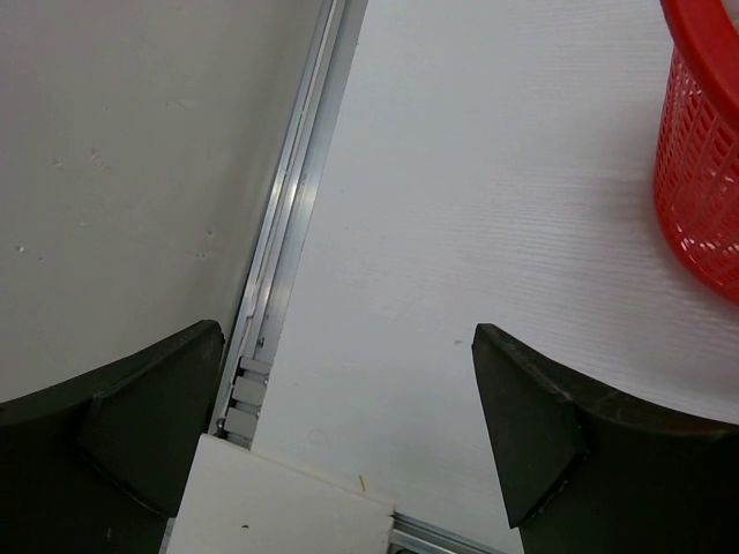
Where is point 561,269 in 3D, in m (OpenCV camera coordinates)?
(0.147, -0.009, 0.331)

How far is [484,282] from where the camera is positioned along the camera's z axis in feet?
1.149

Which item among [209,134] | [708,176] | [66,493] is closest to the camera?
[66,493]

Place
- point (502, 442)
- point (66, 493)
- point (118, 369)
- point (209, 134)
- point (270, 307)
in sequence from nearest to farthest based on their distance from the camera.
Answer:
point (66, 493) < point (118, 369) < point (502, 442) < point (209, 134) < point (270, 307)

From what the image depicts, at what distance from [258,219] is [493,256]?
0.852ft

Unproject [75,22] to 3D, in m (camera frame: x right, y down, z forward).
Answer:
(-0.181, -0.164, 0.284)

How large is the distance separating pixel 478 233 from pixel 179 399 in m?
0.288

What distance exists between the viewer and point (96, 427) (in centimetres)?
8.1

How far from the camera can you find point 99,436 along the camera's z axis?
82 mm

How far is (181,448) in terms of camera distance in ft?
0.392

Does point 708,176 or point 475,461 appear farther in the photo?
point 475,461

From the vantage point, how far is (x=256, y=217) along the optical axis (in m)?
0.489

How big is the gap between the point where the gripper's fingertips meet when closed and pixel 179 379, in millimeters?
53

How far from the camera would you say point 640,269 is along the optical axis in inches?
12.24

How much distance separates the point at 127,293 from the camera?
361 millimetres

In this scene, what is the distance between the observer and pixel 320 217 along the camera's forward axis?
16.53 inches

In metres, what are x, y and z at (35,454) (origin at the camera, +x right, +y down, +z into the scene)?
(-0.048, 0.026, 0.066)

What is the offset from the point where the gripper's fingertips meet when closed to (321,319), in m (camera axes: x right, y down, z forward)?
(-0.029, 0.016, 0.248)

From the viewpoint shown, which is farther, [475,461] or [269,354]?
[269,354]

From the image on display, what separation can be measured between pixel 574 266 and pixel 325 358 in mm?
210

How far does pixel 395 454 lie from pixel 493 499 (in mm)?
77

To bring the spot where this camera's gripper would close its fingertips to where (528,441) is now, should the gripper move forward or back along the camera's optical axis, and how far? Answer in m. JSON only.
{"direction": "back", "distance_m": 0.048}

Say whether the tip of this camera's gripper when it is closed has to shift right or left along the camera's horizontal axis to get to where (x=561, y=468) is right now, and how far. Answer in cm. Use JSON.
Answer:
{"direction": "right", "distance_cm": 4.3}

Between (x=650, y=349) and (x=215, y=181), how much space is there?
38.1cm

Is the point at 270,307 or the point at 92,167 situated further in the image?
the point at 270,307

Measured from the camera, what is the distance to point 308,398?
1.266ft

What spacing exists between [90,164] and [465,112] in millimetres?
294
